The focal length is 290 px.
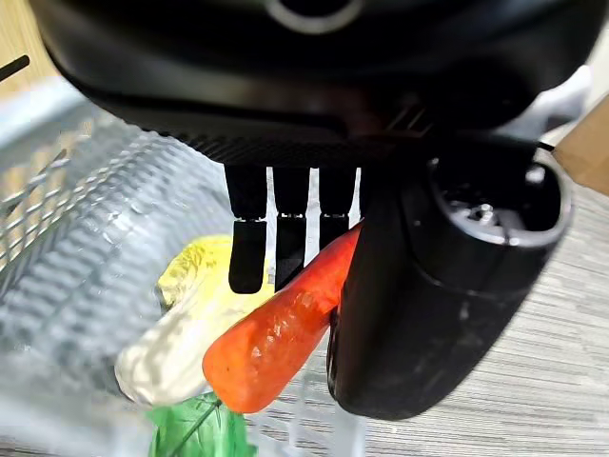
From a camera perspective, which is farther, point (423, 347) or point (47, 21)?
point (423, 347)

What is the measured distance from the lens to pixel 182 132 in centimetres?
6.4

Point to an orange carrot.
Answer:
[286,334]

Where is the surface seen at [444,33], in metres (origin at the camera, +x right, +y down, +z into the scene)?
(0.017, -0.029, 0.040)

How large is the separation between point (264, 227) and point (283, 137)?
85 mm

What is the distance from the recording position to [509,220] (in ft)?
0.166

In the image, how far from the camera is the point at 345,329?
0.269 feet

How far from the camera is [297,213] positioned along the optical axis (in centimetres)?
14.8

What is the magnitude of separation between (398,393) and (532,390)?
3.193 feet

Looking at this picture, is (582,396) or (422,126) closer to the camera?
(422,126)

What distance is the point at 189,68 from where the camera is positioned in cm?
4.6

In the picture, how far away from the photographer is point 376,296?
0.217 feet

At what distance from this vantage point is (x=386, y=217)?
0.059 m

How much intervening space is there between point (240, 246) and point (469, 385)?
2.689 feet

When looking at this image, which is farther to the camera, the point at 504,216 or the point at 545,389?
the point at 545,389

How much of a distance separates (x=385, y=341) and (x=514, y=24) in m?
0.061

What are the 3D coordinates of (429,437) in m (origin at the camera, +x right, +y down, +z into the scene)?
(0.237, 0.422, 0.625)

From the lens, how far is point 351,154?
7.5cm
